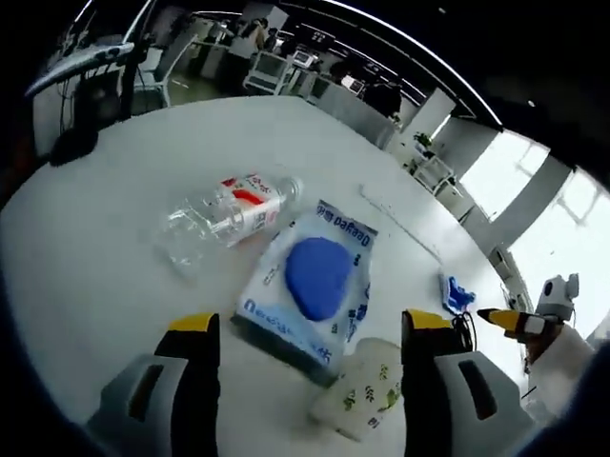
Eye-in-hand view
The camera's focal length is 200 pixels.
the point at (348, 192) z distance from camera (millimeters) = 395
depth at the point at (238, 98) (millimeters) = 483
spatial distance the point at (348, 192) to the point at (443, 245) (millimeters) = 381
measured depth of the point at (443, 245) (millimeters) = 524
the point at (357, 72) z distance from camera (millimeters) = 2440
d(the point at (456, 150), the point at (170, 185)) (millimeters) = 5425
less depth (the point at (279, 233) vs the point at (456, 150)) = point at (279, 233)
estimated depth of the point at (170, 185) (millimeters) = 195
